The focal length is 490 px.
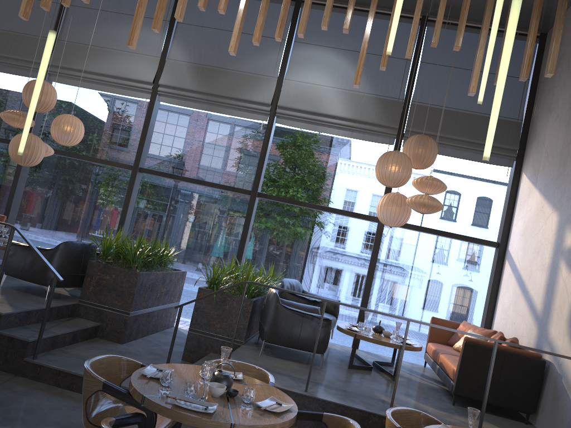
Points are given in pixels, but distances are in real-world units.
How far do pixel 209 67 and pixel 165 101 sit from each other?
937 millimetres

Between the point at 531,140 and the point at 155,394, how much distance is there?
6581mm

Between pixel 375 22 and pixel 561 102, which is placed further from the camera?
pixel 375 22

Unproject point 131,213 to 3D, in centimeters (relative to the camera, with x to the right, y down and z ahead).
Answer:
(-260, 0, 834)

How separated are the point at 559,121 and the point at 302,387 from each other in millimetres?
4689

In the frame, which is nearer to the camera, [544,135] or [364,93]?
[544,135]

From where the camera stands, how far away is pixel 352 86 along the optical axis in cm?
794

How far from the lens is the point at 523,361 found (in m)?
5.10

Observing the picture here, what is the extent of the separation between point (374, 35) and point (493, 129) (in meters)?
5.69

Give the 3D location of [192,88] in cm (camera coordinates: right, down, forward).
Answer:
(-154, -208, 821)

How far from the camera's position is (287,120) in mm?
8036

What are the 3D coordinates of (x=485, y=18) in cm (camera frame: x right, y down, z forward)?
(202, -197, 499)

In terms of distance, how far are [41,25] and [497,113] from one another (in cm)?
857

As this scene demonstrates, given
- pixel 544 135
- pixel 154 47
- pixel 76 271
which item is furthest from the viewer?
pixel 154 47

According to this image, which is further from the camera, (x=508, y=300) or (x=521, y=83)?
(x=521, y=83)

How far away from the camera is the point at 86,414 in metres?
3.08

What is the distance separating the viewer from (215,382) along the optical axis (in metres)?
3.20

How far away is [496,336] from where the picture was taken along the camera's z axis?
5892 mm

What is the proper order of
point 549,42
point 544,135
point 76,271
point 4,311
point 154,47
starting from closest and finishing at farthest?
point 4,311 < point 76,271 < point 544,135 < point 549,42 < point 154,47

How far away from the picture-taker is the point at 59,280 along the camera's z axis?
4.83 metres

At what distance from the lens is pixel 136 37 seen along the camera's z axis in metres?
5.51

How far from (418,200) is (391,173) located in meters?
0.48

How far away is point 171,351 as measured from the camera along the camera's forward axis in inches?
184
